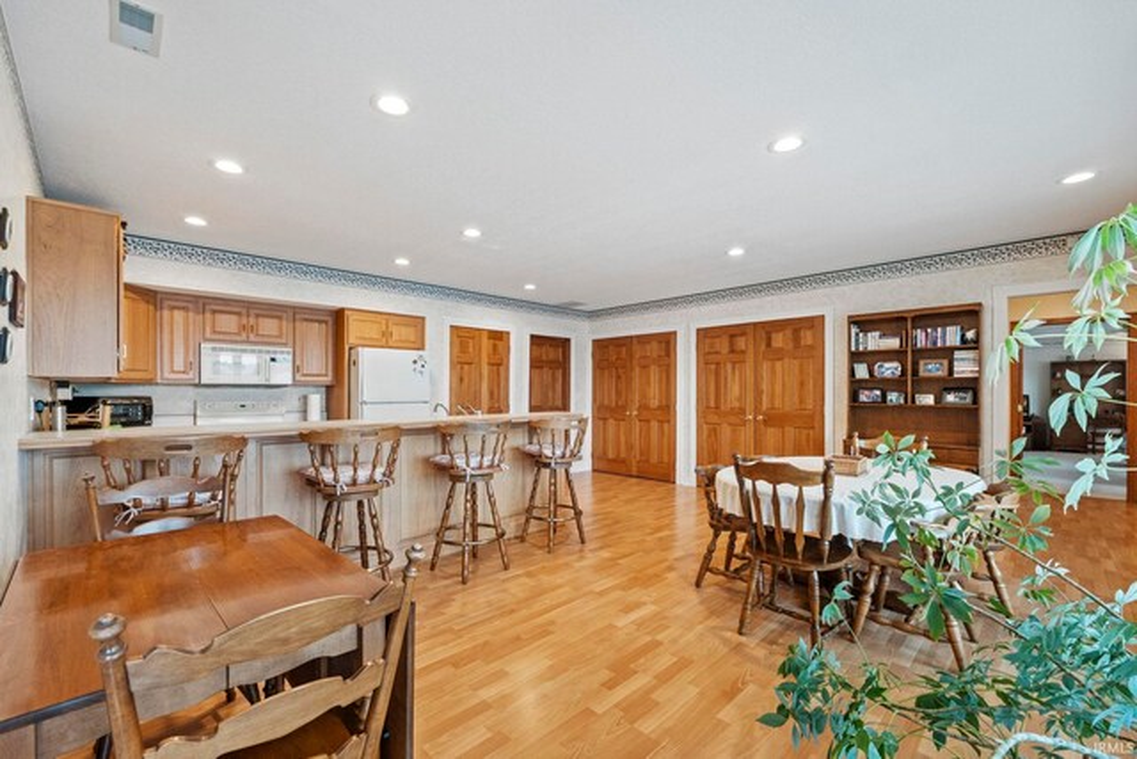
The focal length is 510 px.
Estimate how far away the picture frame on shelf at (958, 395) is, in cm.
455.5
